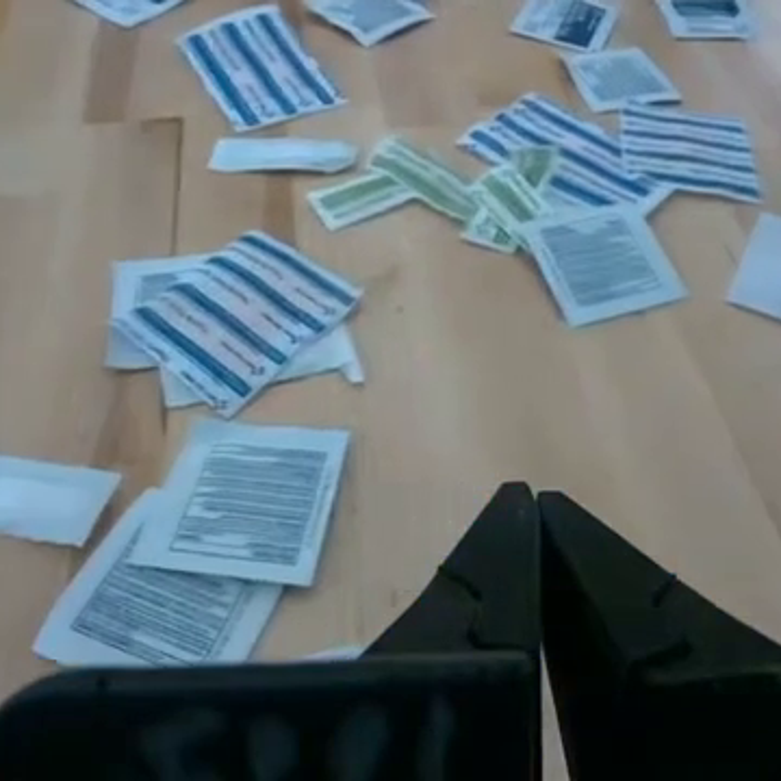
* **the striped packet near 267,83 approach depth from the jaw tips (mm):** 255
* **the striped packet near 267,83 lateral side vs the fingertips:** left
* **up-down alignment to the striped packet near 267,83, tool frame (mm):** up 81
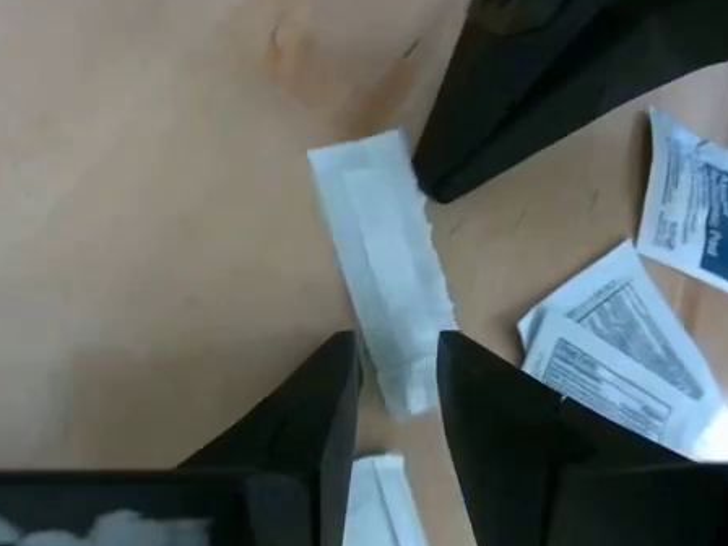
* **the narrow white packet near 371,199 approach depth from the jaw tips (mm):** 23
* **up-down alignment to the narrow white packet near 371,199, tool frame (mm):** up 29
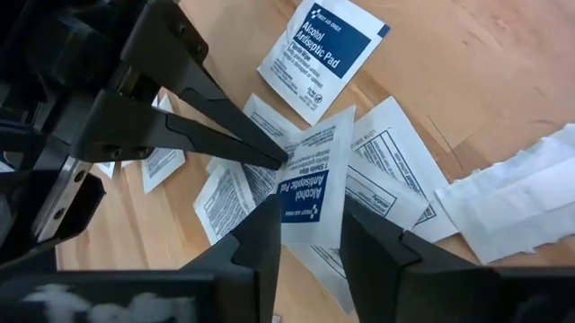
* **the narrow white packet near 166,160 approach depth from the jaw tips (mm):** 82
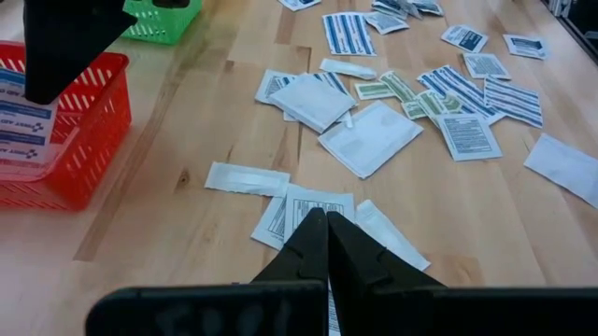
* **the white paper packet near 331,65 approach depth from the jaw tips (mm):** 247
